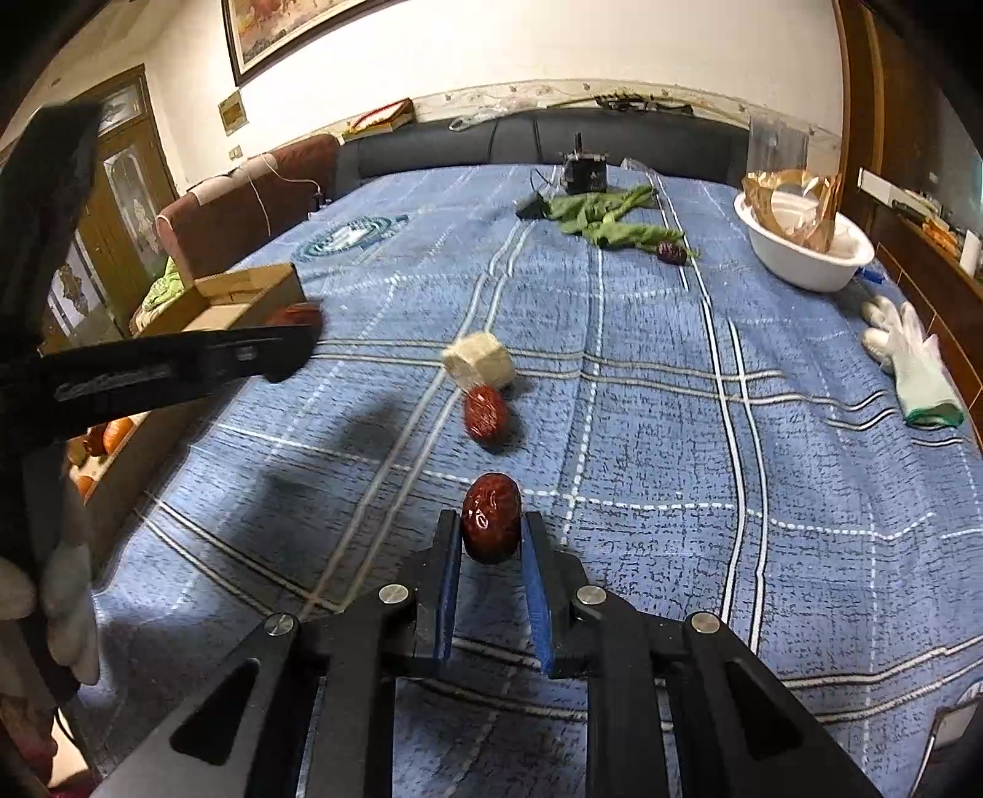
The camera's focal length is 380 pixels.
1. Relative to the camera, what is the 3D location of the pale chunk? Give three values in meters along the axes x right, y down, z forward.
[-0.003, -0.026, 0.174]
